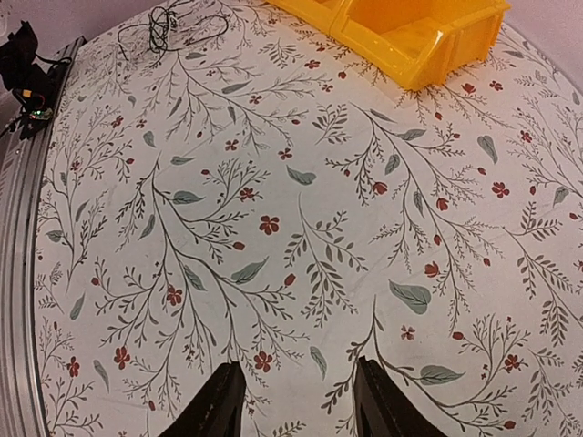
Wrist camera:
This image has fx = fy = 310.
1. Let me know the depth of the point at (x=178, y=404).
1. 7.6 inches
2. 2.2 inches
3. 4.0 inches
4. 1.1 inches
1
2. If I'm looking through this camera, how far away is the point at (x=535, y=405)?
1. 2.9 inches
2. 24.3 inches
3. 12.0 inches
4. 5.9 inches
4
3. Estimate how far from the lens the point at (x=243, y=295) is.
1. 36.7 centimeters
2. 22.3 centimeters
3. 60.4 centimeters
2
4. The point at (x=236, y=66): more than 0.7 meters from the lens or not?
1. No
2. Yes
1
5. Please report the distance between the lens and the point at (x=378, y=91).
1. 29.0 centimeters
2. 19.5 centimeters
1
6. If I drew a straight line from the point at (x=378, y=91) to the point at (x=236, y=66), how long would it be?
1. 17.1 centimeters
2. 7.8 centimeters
1
